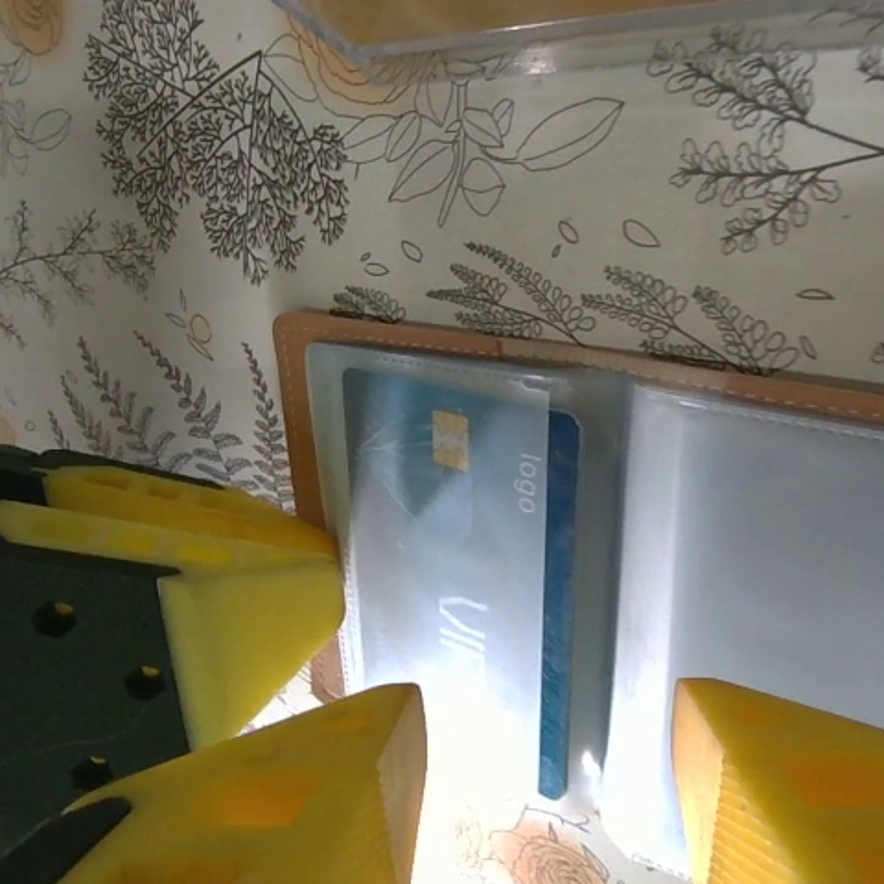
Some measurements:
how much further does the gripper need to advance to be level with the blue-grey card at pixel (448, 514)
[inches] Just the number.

2.1

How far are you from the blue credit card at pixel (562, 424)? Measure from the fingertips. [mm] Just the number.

49

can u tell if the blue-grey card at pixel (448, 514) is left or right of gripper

left

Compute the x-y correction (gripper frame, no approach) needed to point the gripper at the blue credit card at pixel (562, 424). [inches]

0.1 right and 0.9 up

